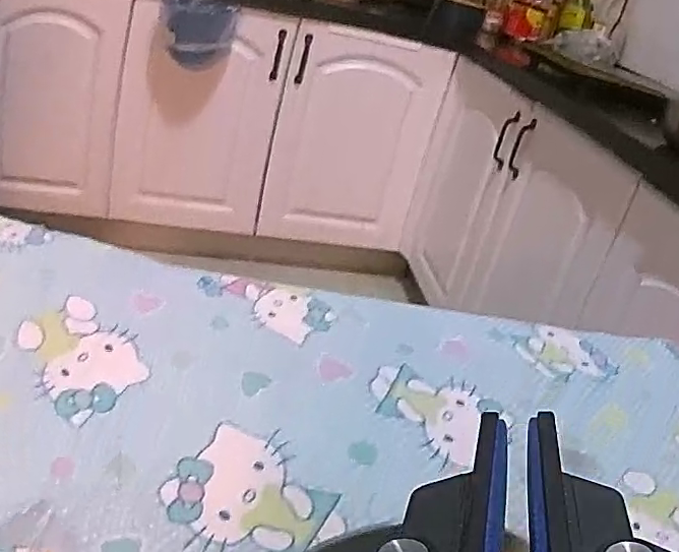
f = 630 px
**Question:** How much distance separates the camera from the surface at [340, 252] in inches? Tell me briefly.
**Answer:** Roughly 68.6 in from the viewpoint.

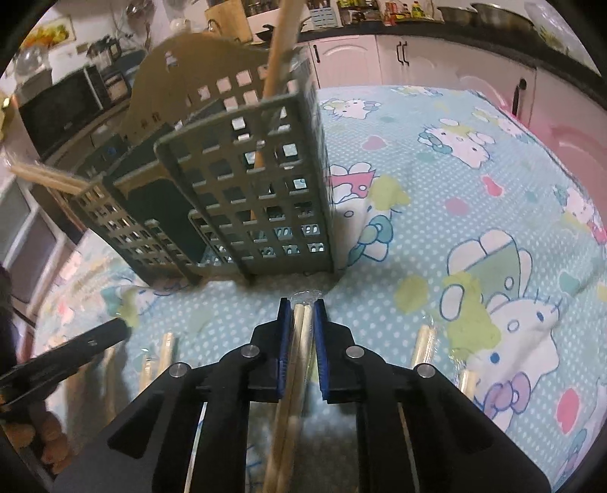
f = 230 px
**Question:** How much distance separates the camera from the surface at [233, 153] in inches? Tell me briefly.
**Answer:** Roughly 3.2 in from the viewpoint.

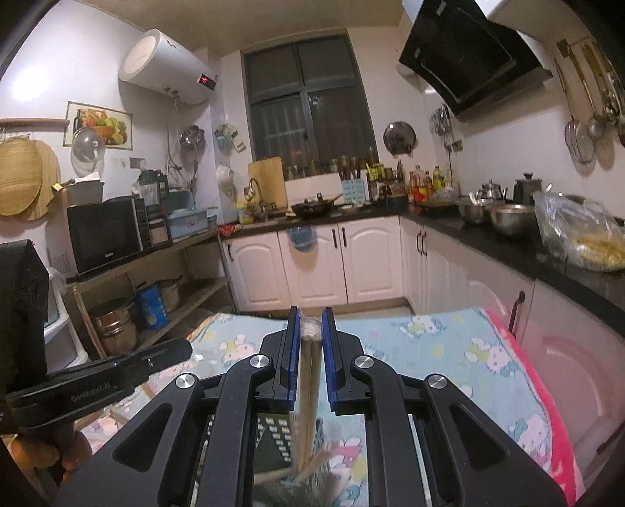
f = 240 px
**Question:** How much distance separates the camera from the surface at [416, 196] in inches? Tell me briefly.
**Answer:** Roughly 63.3 in from the viewpoint.

